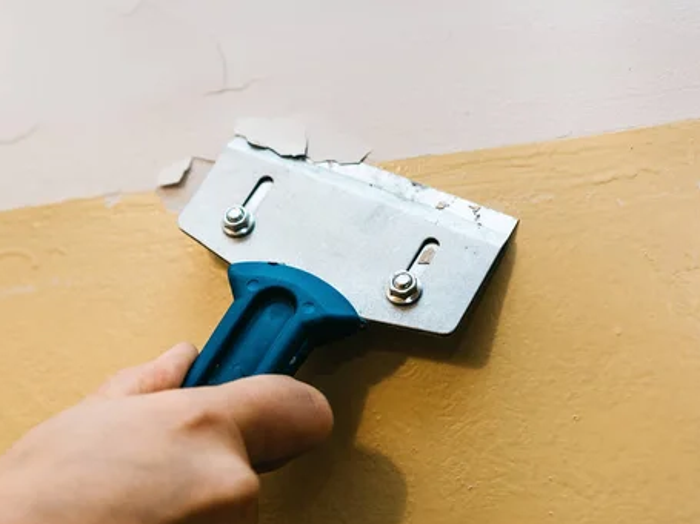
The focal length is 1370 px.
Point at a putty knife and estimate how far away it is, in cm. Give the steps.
Position in the image: (331, 257)
Endpoints: (186, 232), (506, 242)
Span in the image = √((506 - 186)² + (242 - 232)²) = 320 px
True span ≈ 9.5 cm
Distance = focal length × true span / span in the image = 1370 × 9.5 / 320 = 40.7 cm
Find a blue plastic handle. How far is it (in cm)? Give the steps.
Position in the image: (271, 323)
Endpoints: (183, 381), (337, 291)
Span in the image = √((337 - 183)² + (381 - 291)²) = 178 px
True span ≈ 5.1 cm
Distance = focal length × true span / span in the image = 1370 × 5.1 / 178 = 39.3 cm
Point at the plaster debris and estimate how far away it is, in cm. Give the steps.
Position in the image: (274, 134)
Endpoints: (236, 125), (306, 143)
Span in the image = √((306 - 236)² + (143 - 125)²) = 72 px
True span ≈ 2.4 cm
Distance = focal length × true span / span in the image = 1370 × 2.4 / 72 = 45.7 cm
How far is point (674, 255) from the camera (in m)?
0.404
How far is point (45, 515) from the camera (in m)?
0.324
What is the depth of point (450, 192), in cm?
42.6
